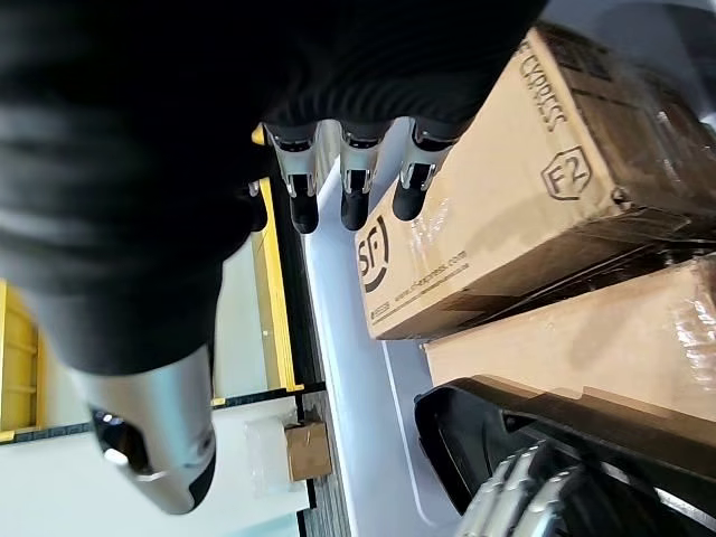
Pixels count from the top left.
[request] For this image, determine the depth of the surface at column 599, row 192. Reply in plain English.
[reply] About 20.9 cm from the camera.
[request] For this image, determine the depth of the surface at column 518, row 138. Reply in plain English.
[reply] About 25.0 cm from the camera.
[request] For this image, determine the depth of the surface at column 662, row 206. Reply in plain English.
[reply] About 21.5 cm from the camera.
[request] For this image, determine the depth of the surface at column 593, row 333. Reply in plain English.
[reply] About 25.2 cm from the camera.
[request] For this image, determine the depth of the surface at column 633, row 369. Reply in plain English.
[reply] About 22.8 cm from the camera.
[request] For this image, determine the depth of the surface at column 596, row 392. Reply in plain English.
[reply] About 25.0 cm from the camera.
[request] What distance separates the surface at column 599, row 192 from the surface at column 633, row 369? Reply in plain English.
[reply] Around 11.6 cm.
